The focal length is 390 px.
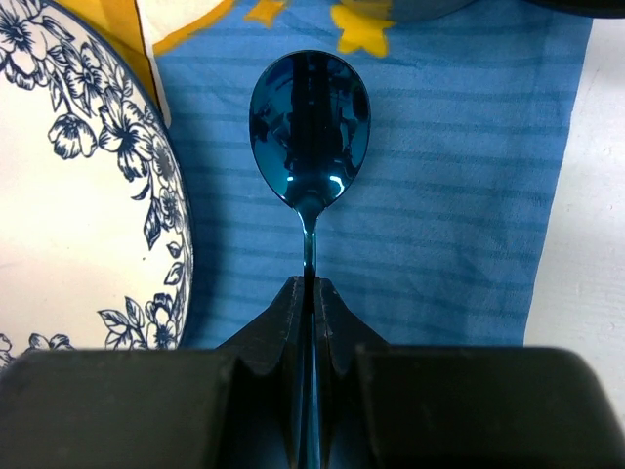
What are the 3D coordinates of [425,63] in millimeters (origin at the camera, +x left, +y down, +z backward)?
(-43, -63, -141)

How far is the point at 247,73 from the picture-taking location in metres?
0.157

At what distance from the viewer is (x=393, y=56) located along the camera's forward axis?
0.471 ft

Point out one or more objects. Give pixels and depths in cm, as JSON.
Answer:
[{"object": "plate", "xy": [78, 195], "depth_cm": 18.0}, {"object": "blue spoon", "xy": [309, 127], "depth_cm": 11.8}, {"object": "mat", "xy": [439, 195], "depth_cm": 14.8}]

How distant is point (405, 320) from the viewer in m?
0.160

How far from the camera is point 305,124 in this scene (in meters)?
0.118

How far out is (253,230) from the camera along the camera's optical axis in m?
0.169

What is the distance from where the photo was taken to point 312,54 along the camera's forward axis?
4.42 inches

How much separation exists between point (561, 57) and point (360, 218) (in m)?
0.088

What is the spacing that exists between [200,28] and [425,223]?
0.121 m

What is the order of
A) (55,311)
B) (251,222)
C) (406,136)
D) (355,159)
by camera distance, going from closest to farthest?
(355,159) → (406,136) → (251,222) → (55,311)

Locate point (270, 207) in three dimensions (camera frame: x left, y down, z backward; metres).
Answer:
(0.017, -0.011, -0.165)

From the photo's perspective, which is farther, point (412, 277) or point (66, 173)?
point (66, 173)

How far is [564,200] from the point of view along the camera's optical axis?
0.142 m

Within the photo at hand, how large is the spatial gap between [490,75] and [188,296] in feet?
0.465

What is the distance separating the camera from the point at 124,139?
16.7cm

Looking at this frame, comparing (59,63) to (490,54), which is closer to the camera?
(490,54)

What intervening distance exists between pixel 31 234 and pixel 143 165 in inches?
3.05
